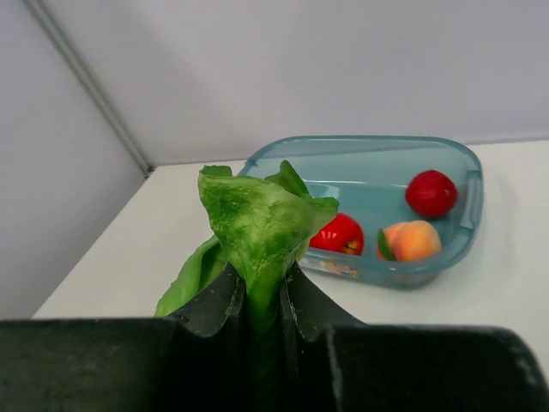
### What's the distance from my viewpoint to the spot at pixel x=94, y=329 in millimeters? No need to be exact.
It's roughly 33 millimeters from the lens.

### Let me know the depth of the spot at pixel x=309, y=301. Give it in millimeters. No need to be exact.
The camera is 87 millimeters from the spot at pixel x=309, y=301.

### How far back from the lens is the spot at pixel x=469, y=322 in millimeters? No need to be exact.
The depth is 371 millimeters.

